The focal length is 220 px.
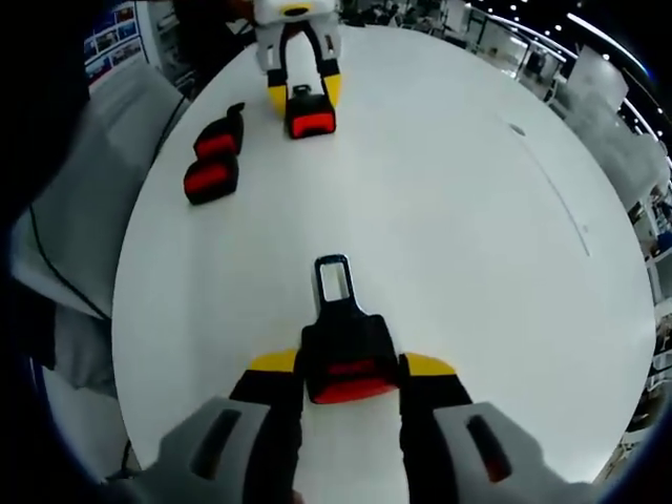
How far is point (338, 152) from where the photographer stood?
20.2 centimetres

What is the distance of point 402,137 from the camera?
215 mm

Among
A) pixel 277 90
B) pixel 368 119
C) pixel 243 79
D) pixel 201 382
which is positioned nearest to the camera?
pixel 201 382

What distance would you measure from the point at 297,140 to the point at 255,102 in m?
0.151

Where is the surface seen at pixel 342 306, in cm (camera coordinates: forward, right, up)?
(13.2, 0.0, -3.0)

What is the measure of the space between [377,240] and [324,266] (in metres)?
0.042

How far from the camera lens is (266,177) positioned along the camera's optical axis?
0.189 m

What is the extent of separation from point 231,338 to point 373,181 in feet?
0.552

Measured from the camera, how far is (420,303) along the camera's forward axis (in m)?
0.142

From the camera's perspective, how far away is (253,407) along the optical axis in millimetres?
57

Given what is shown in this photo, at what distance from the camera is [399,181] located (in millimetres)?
186

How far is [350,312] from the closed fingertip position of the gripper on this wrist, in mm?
29

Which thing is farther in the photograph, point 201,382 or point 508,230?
point 508,230

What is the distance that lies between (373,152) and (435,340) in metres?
0.176

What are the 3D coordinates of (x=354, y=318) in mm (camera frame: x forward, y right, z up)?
(122, 7, -35)

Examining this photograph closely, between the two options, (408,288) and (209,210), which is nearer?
(408,288)

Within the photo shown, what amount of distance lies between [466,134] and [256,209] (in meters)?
0.271

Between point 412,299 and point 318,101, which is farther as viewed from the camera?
point 318,101

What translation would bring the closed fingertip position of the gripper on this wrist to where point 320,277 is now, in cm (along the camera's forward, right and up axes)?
(2.0, -1.9, 4.8)

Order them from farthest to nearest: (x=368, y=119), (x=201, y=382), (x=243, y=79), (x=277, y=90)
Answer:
1. (x=243, y=79)
2. (x=368, y=119)
3. (x=277, y=90)
4. (x=201, y=382)

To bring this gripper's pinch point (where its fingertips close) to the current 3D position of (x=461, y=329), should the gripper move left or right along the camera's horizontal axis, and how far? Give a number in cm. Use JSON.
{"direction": "right", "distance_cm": 7.8}

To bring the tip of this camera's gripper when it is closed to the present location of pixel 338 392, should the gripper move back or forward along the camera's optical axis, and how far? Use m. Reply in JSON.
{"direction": "back", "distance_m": 0.024}

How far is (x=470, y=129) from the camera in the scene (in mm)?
235

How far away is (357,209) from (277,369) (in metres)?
0.129

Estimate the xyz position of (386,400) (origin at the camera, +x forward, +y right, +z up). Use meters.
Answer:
(0.115, 0.027, -0.089)

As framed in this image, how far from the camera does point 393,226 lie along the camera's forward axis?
0.166 metres

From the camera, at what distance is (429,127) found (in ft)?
0.748
